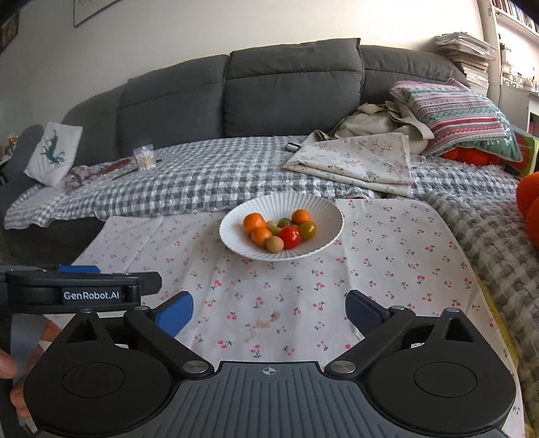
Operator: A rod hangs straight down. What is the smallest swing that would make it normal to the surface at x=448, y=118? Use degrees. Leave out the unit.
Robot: 36
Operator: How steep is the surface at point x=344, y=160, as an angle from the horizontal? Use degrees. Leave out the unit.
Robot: 10
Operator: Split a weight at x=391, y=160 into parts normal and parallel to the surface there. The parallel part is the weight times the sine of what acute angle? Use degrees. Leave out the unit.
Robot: 20
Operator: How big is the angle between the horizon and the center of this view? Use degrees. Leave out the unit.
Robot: 31
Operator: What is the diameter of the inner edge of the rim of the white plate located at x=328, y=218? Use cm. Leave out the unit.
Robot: 20.0
